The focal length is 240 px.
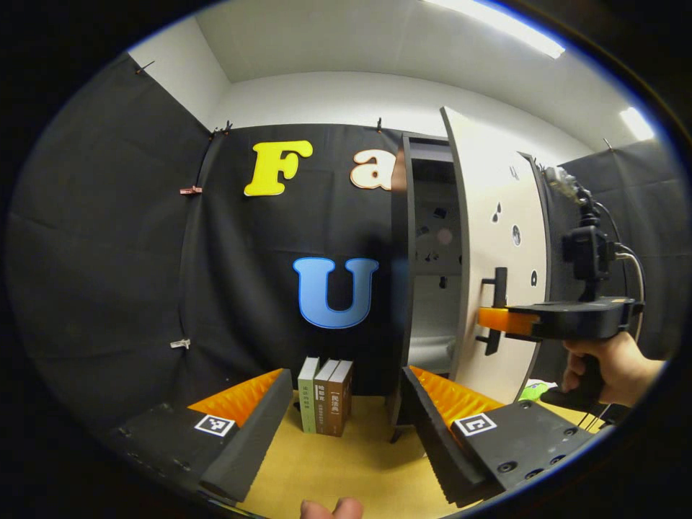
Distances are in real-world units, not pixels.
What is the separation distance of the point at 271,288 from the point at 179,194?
0.56 meters

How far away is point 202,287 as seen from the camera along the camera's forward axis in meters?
0.77

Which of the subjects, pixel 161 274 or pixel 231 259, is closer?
pixel 161 274

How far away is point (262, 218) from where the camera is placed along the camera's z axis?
84.9cm

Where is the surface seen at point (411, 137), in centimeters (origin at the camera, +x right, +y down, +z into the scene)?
(16.6, -35.5, 49.4)

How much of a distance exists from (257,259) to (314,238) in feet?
0.79

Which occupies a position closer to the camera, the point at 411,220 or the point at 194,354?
the point at 411,220

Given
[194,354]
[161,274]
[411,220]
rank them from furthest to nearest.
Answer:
[194,354] → [161,274] → [411,220]

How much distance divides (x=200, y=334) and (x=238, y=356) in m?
0.20

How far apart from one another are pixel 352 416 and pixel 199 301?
2.487 feet

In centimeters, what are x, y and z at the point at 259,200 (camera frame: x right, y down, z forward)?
(-34.4, -27.1, 84.8)

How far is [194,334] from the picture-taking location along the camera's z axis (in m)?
0.73

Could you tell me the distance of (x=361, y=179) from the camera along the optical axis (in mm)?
928

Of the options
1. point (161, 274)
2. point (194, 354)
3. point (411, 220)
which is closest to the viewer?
point (411, 220)

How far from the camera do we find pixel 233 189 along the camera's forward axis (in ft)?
2.71

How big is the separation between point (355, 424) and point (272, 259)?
0.76 meters

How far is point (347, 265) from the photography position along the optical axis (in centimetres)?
89.5

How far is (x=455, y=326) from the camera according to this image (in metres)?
0.74

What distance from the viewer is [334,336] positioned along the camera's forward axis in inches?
34.56

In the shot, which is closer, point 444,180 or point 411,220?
point 411,220

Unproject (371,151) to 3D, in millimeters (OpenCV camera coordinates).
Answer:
(116, -555, 935)

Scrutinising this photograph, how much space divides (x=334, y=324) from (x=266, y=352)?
326 millimetres

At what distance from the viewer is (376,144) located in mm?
941
